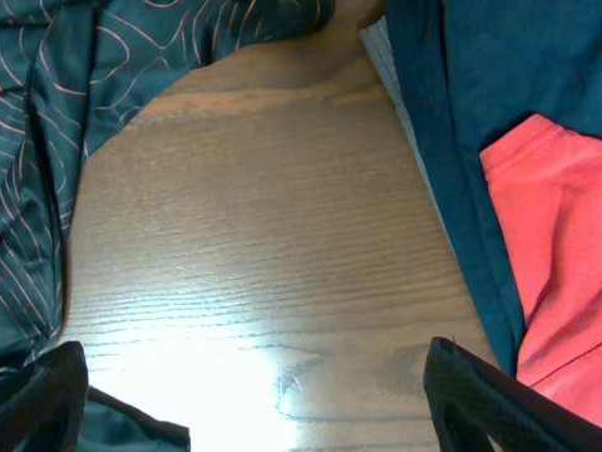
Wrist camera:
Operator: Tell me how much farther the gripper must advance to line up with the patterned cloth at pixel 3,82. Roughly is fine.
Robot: 23cm.
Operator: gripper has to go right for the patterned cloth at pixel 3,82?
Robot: No.
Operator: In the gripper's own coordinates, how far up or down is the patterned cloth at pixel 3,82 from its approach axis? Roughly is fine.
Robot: 4cm up.
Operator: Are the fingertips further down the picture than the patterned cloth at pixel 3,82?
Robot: Yes.
